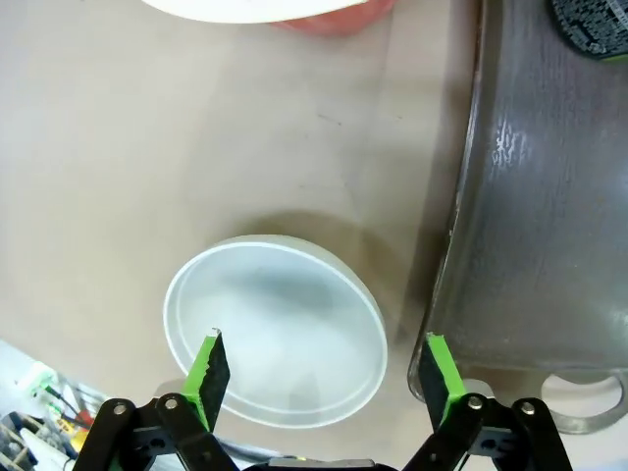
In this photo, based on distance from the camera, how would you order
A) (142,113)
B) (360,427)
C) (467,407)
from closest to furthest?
1. (467,407)
2. (142,113)
3. (360,427)

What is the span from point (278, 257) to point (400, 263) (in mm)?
66

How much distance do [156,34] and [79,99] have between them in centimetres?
7.0

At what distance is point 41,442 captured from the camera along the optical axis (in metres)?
0.61

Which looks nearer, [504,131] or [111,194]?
[504,131]

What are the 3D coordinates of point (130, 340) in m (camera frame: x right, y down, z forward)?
(-0.148, 0.077, 0.245)

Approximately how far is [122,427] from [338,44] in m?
0.17

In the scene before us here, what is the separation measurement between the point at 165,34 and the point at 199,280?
13.5 cm

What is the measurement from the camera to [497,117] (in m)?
0.15

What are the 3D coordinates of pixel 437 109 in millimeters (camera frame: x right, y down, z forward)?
(56, -63, 153)

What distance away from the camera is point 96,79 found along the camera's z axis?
0.560ft

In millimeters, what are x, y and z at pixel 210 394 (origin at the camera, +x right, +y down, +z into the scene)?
(-37, 51, 109)

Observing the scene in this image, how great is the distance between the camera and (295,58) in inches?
6.08

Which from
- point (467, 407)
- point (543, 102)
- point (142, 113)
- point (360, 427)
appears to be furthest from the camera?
point (360, 427)

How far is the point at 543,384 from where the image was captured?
7.69 inches

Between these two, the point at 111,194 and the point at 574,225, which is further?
the point at 111,194

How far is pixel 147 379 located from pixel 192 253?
139 millimetres

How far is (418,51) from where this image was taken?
145mm

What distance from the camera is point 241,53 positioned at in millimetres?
157

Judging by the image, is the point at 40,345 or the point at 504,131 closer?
the point at 504,131

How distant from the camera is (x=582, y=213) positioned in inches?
6.13

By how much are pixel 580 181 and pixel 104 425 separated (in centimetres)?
22.5

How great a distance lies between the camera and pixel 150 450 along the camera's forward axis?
0.08m
